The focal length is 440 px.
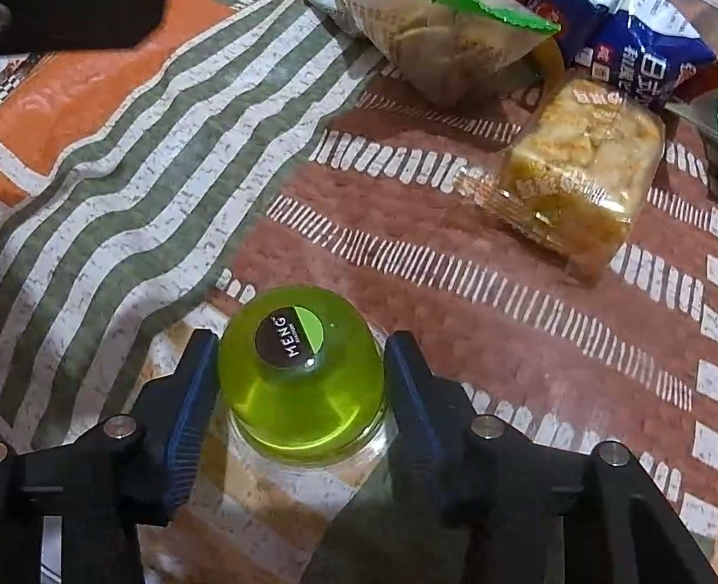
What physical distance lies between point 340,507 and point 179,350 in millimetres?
65

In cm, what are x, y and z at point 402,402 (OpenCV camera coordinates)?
(1.0, 2.5, 9.6)

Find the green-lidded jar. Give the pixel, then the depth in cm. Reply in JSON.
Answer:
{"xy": [305, 378], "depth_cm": 9.7}

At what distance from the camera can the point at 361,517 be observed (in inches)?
4.06

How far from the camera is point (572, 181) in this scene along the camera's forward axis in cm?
11.1

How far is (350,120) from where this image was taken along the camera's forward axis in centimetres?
17.7

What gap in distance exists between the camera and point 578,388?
0.10 m

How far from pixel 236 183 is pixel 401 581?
0.14 m

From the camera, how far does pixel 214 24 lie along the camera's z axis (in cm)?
22.2

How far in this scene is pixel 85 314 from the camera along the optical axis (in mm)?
122

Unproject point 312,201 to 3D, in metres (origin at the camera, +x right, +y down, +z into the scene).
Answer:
(-0.016, -0.032, 0.156)

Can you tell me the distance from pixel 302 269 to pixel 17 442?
0.389ft

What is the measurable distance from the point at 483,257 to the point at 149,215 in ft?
0.40

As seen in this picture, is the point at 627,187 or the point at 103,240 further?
the point at 103,240

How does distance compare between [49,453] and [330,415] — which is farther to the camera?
[330,415]

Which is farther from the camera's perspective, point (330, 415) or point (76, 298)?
point (76, 298)

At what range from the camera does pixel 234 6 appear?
24.4 centimetres

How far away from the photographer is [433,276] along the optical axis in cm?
13.0
